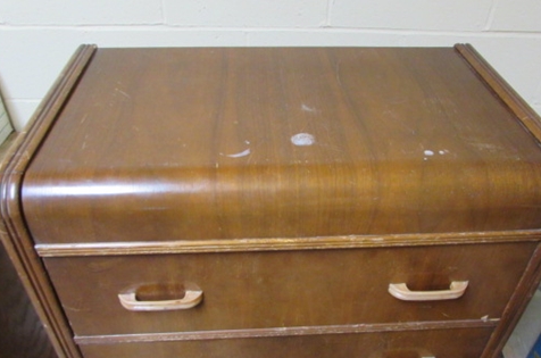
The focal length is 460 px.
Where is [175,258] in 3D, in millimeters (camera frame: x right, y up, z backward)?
(-127, -106, -614)

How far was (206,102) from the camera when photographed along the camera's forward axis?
0.72 metres

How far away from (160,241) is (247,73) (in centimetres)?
36

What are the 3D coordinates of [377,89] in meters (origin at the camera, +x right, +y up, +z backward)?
(0.18, 0.15, -0.77)

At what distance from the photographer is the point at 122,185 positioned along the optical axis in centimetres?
56

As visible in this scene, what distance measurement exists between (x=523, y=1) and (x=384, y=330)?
0.79 m

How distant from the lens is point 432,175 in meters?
0.58

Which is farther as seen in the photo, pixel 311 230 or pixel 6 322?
pixel 6 322

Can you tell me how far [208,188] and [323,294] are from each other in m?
0.25

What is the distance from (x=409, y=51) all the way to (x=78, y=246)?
691mm

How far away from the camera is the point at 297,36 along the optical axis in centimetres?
104

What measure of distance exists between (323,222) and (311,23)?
59cm

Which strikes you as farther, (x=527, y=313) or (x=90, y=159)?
(x=527, y=313)

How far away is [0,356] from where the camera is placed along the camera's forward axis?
0.90 metres

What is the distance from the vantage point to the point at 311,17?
102 cm

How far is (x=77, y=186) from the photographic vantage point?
0.56 m

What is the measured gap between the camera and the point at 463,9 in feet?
3.35

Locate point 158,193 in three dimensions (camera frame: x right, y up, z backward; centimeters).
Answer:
(-13, -2, -56)

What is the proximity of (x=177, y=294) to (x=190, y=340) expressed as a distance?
10cm

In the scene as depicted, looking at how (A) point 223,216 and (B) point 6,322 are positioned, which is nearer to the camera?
(A) point 223,216

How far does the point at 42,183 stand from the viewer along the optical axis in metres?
0.56

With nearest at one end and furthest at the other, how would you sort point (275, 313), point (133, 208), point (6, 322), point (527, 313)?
point (133, 208) < point (275, 313) < point (6, 322) < point (527, 313)

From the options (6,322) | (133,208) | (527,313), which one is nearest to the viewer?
(133,208)
